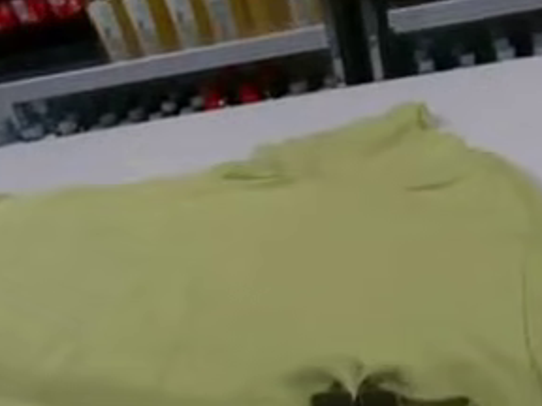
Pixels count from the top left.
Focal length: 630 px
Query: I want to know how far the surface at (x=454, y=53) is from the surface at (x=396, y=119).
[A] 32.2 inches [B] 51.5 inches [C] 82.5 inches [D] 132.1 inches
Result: [A]
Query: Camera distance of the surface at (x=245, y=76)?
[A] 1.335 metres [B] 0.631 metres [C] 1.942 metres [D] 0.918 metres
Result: [A]
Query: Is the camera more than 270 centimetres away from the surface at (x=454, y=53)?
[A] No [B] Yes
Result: [A]
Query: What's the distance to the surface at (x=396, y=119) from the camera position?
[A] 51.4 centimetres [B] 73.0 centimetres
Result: [A]
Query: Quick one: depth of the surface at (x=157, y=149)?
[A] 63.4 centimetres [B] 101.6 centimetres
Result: [A]
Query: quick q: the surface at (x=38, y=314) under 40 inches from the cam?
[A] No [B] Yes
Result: [B]
